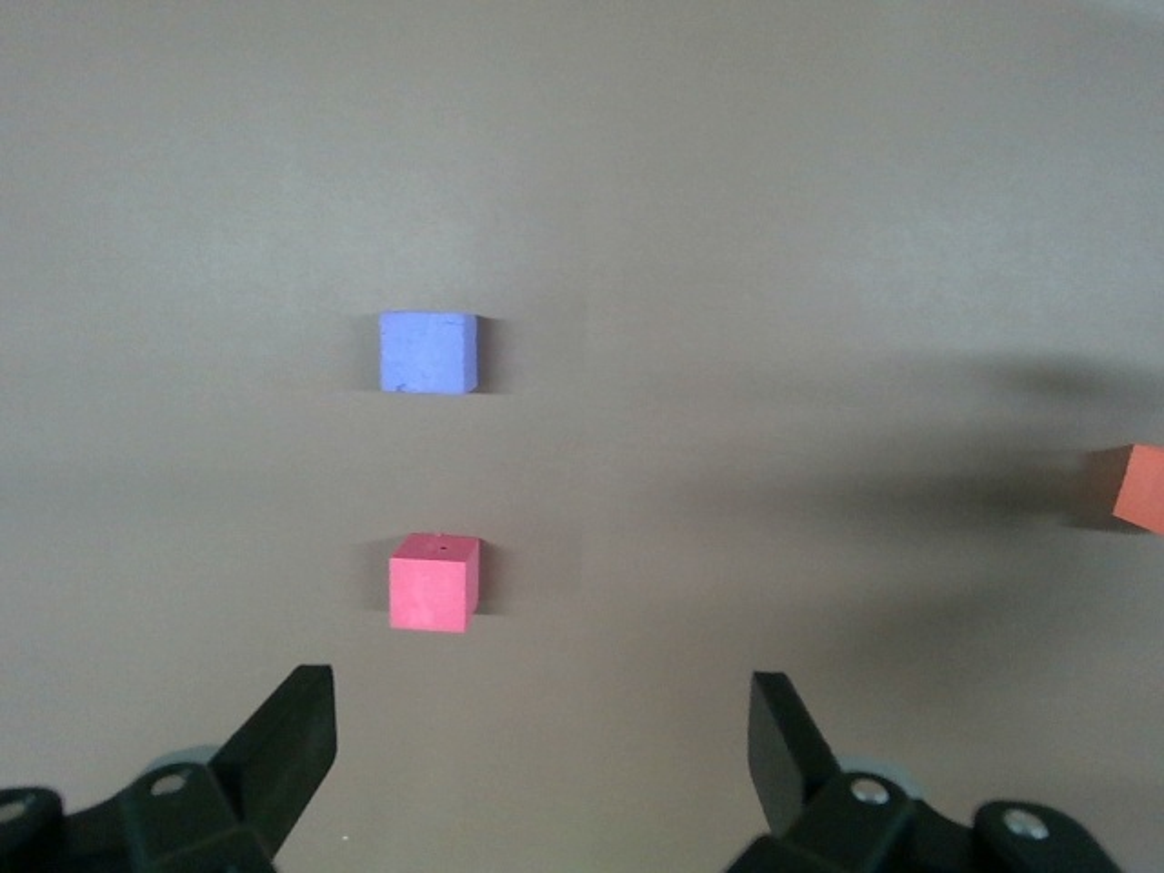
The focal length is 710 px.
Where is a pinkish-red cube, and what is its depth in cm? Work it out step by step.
Position in the image: (433, 582)
Edges: (429, 630), (438, 534)
Apparent size = sqrt((438 - 429)^2 + (630 - 534)^2) = 96 px
True size ≈ 7.8 cm
Distance = focal length * true size / apparent size = 710 * 7.8 / 96 = 57.7 cm
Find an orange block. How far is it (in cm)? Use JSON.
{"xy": [1137, 488], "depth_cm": 56.4}
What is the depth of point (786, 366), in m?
0.570
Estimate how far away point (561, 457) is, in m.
0.587
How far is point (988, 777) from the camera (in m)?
0.634
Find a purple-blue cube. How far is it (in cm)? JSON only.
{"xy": [431, 351], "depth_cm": 51.3}
